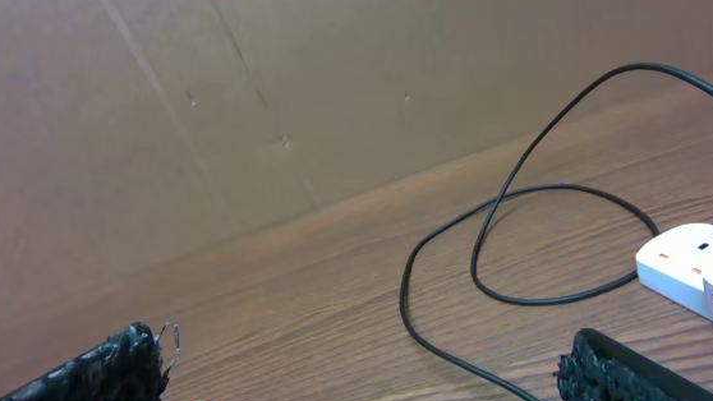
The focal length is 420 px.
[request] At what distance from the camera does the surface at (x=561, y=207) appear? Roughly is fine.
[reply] 42 cm
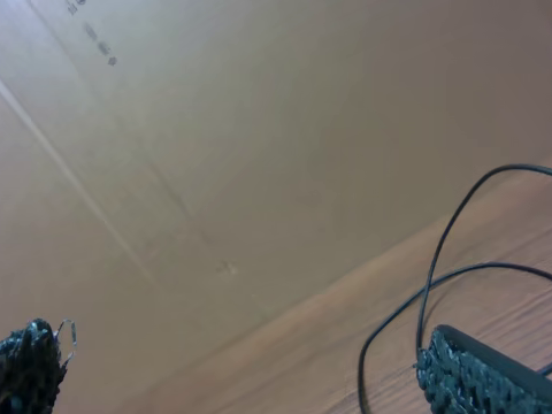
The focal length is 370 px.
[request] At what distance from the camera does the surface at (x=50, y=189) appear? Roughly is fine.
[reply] 64 cm
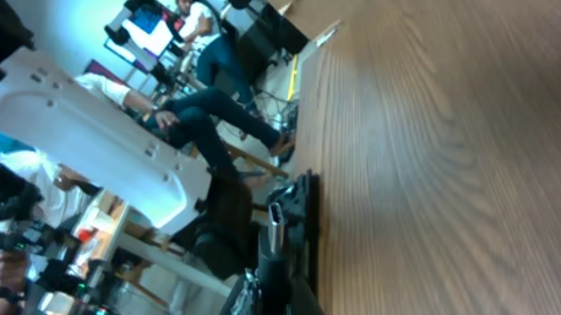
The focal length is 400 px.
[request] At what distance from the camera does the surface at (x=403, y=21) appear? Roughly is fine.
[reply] 63 cm
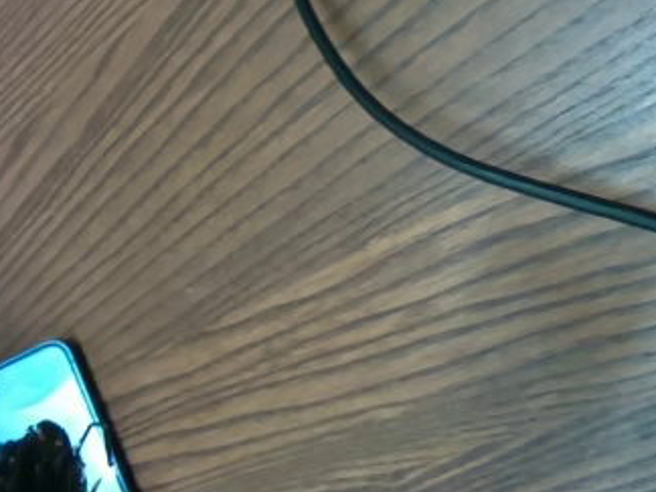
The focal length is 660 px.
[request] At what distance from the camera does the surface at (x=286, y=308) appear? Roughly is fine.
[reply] 24 cm
